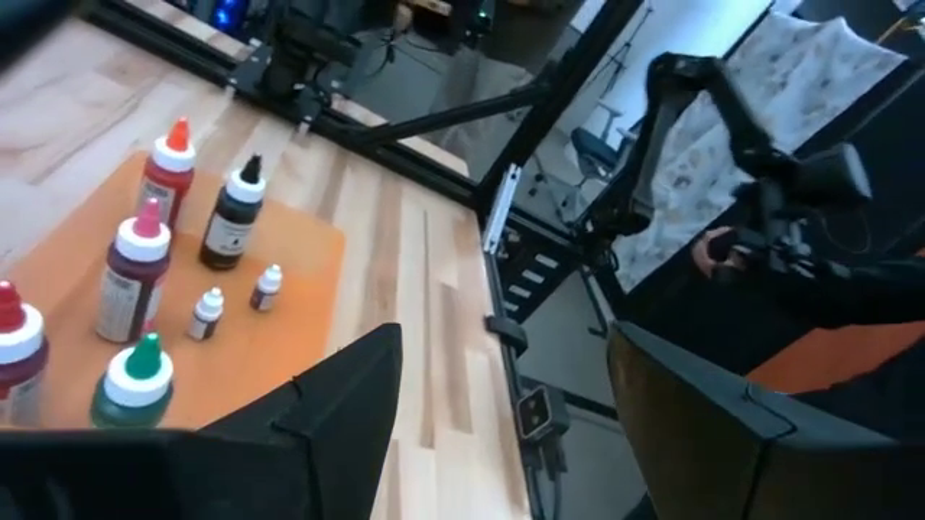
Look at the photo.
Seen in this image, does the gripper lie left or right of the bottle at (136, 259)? Right.
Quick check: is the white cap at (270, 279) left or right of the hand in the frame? Left.
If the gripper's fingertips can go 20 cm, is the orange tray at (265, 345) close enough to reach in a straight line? Nope.
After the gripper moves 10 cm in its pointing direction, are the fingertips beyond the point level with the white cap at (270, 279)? Nope.
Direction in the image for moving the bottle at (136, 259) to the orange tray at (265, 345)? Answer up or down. Down.
